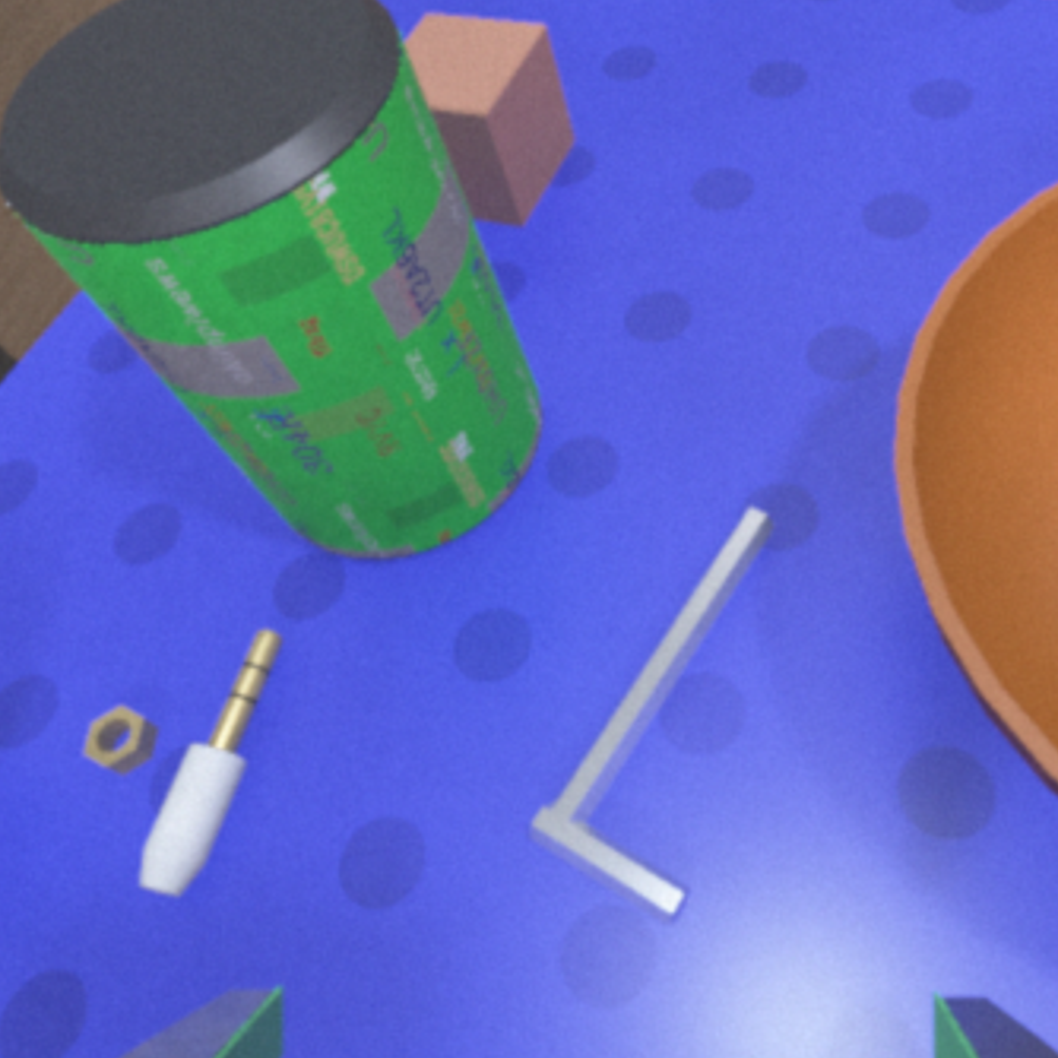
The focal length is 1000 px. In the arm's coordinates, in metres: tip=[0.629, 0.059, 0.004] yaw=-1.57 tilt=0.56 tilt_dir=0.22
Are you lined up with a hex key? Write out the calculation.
Hex key: at (625, 733)
Going straight down, the gripper lands at: (637, 1039)
Gap right in the picture ≈ -0.002 m
Gap up in the picture ≈ 0.057 m
Picture right, in the arm's axes = (cos(yaw), sin(yaw)) = (cos(-1.57), sin(-1.57)) = (0.001, -1.000)
Picture up, in the arm's axes = (-sin(yaw), cos(yaw)) = (1.000, 0.001)
Move = gap right · picture right + gap up · picture up = -0.002 · (0.001, -1.000) + 0.057 · (1.000, 0.001) = (0.057, 0.002) m
Goal = tip + move = (0.629, 0.059) + (0.057, 0.002) = (0.686, 0.061) m
Length of the move = √(0.057² + 0.002²) = 0.057 m
Lined up (within 0.02 m)? 0.057 ≥ 0.02, so no
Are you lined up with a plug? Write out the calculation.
Plug: at (207, 780)
Going straight down, the gripper lands at: (637, 1039)
Gap right in the picture ≈ -0.092 m
Gap up in the picture ≈ 0.049 m
Picture right, in the arm's axes = (cos(yaw), sin(yaw)) = (cos(-1.57), sin(-1.57)) = (0.001, -1.000)
Picture up, in the arm's axes = (-sin(yaw), cos(yaw)) = (1.000, 0.001)
Move = gap right · picture right + gap up · picture up = -0.092 · (0.001, -1.000) + 0.049 · (1.000, 0.001) = (0.049, 0.092) m
Goal = tip + move = (0.629, 0.059) + (0.049, 0.092) = (0.678, 0.151) m
Length of the move = √(0.049² + 0.092²) = 0.104 m
Lined up (within 0.02 m)? 0.104 ≥ 0.02, so no
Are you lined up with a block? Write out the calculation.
Block: at (495, 109)
Going straight down, the gripper lands at: (637, 1039)
Gap right in the picture ≈ -0.037 m
Gap up in the picture ≈ 0.226 m
Picture right, in the arm's axes = (cos(yaw), sin(yaw)) = (cos(-1.57), sin(-1.57)) = (0.001, -1.000)
Picture up, in the arm's axes = (-sin(yaw), cos(yaw)) = (1.000, 0.001)
Move = gap right · picture right + gap up · picture up = -0.037 · (0.001, -1.000) + 0.226 · (1.000, 0.001) = (0.226, 0.037) m
Goal = tip + move = (0.629, 0.059) + (0.226, 0.037) = (0.855, 0.096) m
Length of the move = √(0.226² + 0.037²) = 0.229 m
Lined up (within 0.02 m)? 0.229 ≥ 0.02, so no
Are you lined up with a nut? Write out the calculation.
Nut: at (109, 736)
Going straight down, the gripper lands at: (637, 1039)
Gap right in the picture ≈ -0.124 m
Gap up in the picture ≈ 0.063 m
Picture right, in the arm's axes = (cos(yaw), sin(yaw)) = (cos(-1.57), sin(-1.57)) = (0.001, -1.000)
Picture up, in the arm's axes = (-sin(yaw), cos(yaw)) = (1.000, 0.001)
Move = gap right · picture right + gap up · picture up = -0.124 · (0.001, -1.000) + 0.063 · (1.000, 0.001) = (0.063, 0.124) m
Goal = tip + move = (0.629, 0.059) + (0.063, 0.124) = (0.692, 0.183) m
Length of the move = √(0.063² + 0.124²) = 0.139 m
Lined up (within 0.02 m)? 0.139 ≥ 0.02, so no
